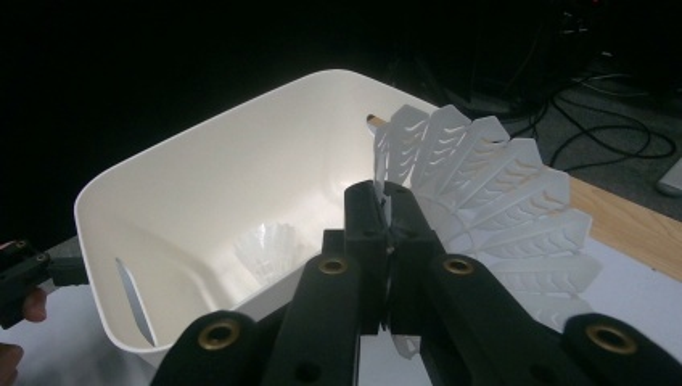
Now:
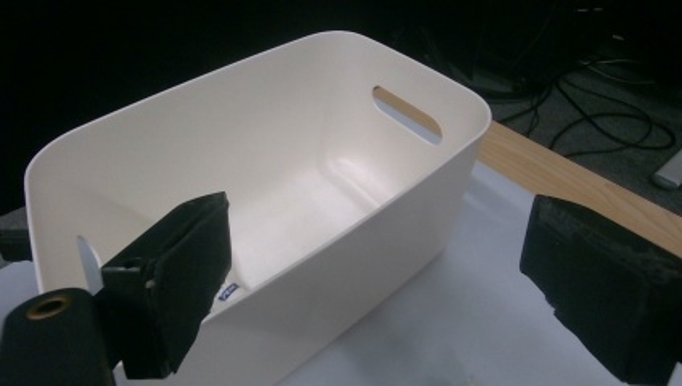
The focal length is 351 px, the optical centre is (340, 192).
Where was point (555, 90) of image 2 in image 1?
[552, 108]
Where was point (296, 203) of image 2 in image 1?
[305, 225]
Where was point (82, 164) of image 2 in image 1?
[118, 198]
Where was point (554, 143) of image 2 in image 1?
[555, 159]
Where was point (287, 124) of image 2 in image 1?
[292, 154]
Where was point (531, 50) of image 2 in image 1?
[523, 72]
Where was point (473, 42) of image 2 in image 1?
[466, 68]
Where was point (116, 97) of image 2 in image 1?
[132, 141]
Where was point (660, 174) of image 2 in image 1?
[663, 181]
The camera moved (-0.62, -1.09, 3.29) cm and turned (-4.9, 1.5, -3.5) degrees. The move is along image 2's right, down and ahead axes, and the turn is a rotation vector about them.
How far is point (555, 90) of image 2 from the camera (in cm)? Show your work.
Match in image 1: (552, 108)
Lens distortion: small
Corrected for the turn = (552, 108) rotated by (4.9, -1.5, 3.5) degrees = (550, 90)
Shift in x = 550 − 555 = -5 px, too small to triangulate
Estimated depth ≈ 153.7 cm
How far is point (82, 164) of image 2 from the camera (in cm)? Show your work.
Match in image 1: (118, 198)
Lens distortion: small
Corrected for the turn = (118, 198) rotated by (4.9, -1.5, 3.5) degrees = (105, 154)
Shift in x = 105 − 82 = 23 px
Pixels from centre = 105 − 340 = -235 px
Depth = (focal length × move right − pixels from centre × move ahead) ÷ shift = (351 × (-0.62) − (-235) × 3.29) ÷ 23 = (-217.62 − (-773.15)) ÷ 23 = 555.53 ÷ 23 = 24.2 cm
